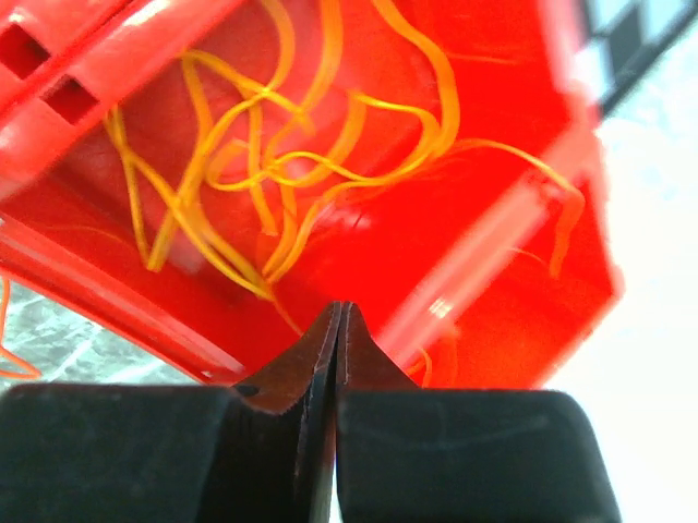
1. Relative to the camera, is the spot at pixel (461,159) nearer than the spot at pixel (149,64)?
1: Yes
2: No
2
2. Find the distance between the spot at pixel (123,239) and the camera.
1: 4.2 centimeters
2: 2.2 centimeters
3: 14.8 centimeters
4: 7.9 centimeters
3
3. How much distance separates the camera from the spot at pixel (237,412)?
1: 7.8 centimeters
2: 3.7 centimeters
2
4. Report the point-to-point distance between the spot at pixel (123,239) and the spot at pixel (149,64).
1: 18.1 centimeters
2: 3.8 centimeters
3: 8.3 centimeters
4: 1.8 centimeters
3
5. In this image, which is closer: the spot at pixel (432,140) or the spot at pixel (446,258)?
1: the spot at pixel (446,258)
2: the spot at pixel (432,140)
1
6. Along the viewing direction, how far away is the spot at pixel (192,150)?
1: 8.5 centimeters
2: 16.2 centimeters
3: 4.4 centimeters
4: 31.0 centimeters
2
